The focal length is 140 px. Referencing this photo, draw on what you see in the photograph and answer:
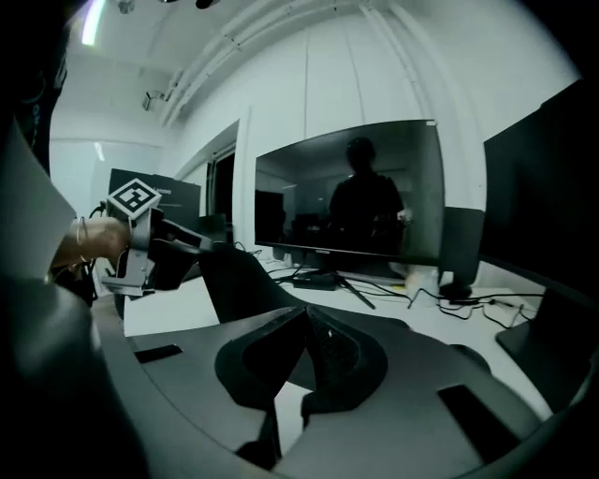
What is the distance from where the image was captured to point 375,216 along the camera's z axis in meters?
0.330

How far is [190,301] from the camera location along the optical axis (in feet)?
0.967

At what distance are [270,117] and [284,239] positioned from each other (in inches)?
33.54

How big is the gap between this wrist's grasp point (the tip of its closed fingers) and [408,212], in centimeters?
32.7

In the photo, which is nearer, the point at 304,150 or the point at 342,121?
the point at 304,150

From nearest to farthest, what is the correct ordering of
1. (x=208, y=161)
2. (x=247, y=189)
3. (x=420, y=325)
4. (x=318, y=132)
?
(x=420, y=325)
(x=318, y=132)
(x=247, y=189)
(x=208, y=161)

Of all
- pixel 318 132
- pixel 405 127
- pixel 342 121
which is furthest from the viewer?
pixel 318 132

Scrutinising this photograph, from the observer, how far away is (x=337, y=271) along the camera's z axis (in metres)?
0.500

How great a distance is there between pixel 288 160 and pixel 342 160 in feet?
0.620

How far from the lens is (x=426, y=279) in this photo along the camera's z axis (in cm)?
28.0

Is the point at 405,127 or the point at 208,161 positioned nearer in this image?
the point at 405,127

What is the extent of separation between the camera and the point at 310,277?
0.425 meters

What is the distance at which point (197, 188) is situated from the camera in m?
0.724

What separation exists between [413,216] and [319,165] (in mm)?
288

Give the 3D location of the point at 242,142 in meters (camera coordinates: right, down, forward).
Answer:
(-0.451, -0.687, 0.850)

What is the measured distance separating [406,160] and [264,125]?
91.4 centimetres

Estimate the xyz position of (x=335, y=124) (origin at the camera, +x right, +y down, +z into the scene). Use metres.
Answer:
(0.141, -0.546, 0.565)

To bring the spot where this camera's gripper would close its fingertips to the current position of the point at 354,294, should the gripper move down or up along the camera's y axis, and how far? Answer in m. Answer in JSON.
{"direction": "down", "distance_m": 0.102}

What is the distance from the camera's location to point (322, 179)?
39.1 cm

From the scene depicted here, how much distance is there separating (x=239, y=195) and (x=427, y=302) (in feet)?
3.544

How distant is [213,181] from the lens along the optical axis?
1.440 m

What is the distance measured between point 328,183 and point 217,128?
1.465m

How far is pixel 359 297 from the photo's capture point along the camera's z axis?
1.121ft

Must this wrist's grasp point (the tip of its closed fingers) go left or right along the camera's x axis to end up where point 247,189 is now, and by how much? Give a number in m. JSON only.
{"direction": "left", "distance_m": 0.383}

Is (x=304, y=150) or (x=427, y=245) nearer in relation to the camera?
(x=427, y=245)

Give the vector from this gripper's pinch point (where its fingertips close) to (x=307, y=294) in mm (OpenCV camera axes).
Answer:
(11, 102, 272)

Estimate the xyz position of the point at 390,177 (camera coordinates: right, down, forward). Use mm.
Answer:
(205, -149, 298)
